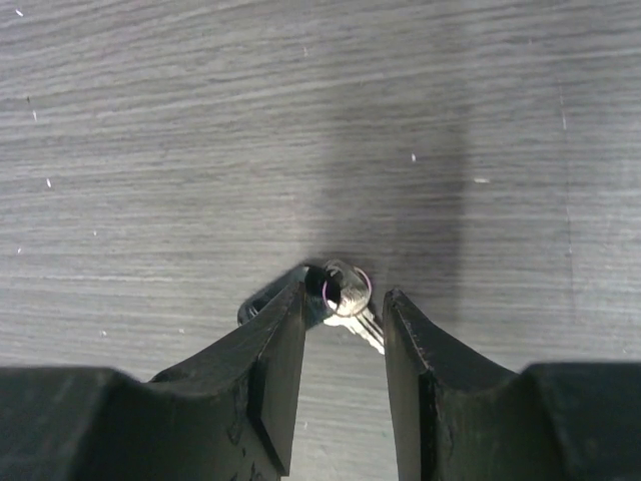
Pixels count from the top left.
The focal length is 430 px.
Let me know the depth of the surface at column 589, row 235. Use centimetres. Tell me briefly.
From the viewpoint of this photo, the surface at column 589, row 235 is 12.0 centimetres away.
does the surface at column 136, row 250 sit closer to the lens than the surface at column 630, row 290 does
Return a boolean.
false
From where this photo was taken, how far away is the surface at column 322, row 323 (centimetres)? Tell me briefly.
The depth of the surface at column 322, row 323 is 15.9 centimetres.
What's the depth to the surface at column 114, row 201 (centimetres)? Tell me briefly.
Measured from the camera, the surface at column 114, row 201 is 17.7 centimetres away.
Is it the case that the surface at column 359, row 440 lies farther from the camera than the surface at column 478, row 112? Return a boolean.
true
